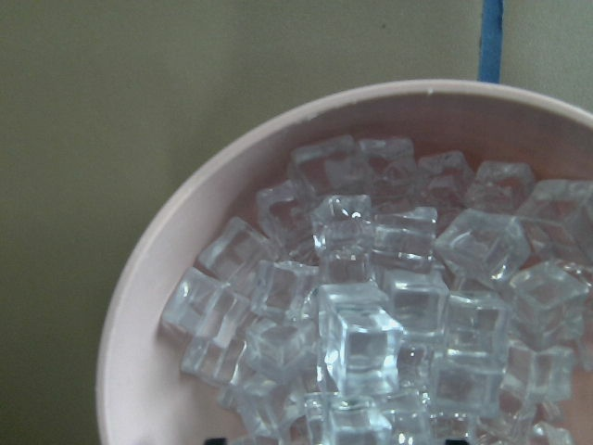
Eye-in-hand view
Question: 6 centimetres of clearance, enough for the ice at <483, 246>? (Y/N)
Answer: Y

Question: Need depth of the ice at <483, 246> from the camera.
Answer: ~157 millimetres

